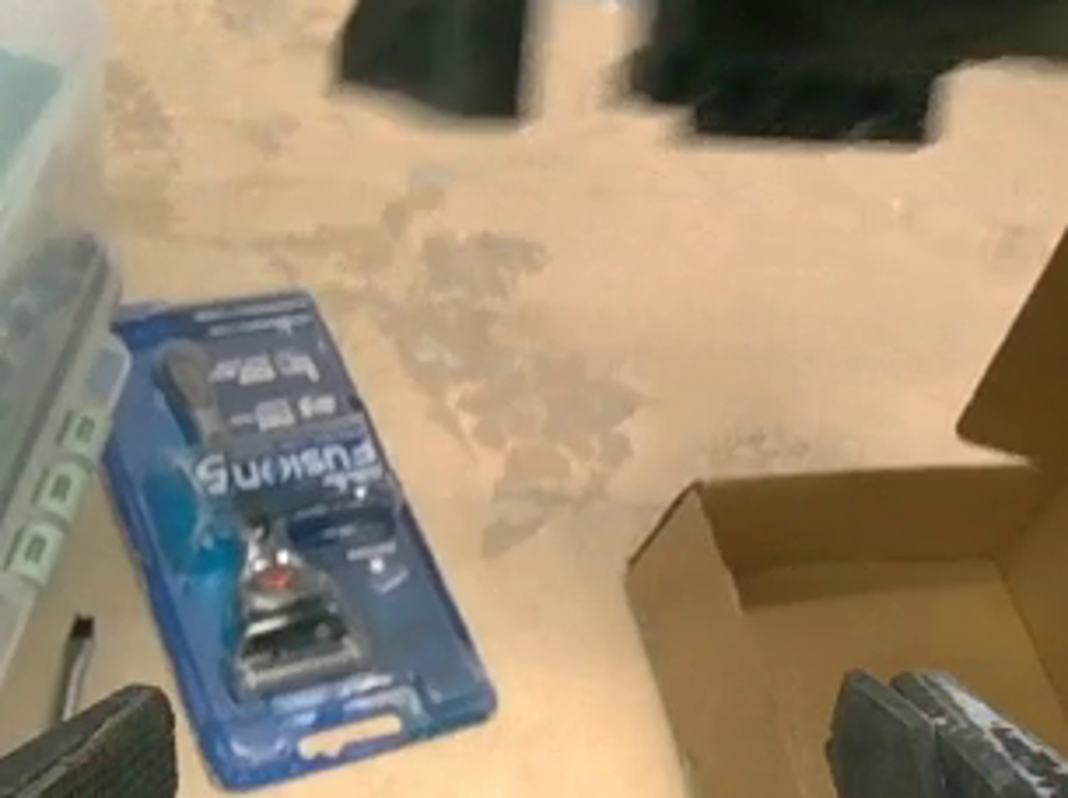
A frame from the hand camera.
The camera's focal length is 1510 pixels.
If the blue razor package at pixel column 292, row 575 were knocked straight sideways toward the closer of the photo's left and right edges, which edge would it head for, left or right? Left.
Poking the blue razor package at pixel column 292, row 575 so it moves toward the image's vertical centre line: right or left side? Left.
